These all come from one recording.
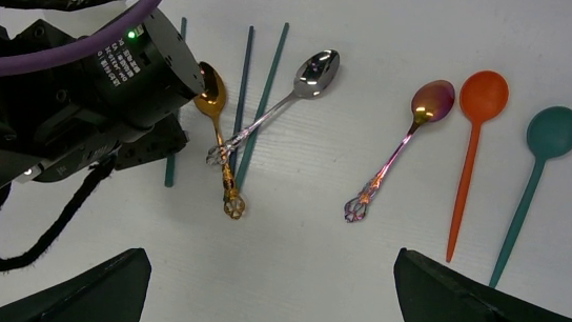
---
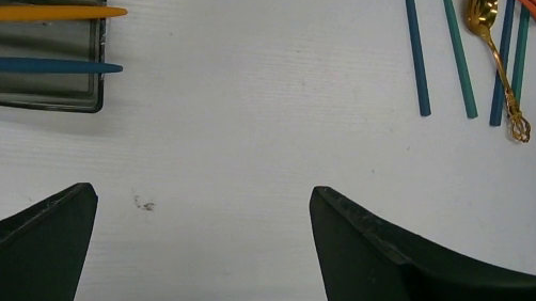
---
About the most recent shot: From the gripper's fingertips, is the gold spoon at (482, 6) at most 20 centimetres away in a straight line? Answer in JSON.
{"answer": false}
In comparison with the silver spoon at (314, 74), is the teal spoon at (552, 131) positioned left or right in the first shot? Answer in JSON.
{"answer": "right"}
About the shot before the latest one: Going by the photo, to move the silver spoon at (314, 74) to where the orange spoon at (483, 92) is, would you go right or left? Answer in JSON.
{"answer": "right"}
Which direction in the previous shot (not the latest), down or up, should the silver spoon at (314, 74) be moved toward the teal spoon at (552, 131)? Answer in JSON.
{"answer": "down"}
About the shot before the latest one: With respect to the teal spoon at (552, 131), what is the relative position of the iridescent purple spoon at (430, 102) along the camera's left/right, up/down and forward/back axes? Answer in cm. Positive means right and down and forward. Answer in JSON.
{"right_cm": -10.0, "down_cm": -2.9, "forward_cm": 1.9}
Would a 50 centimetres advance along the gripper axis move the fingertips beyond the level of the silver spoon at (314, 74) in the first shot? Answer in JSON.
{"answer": true}
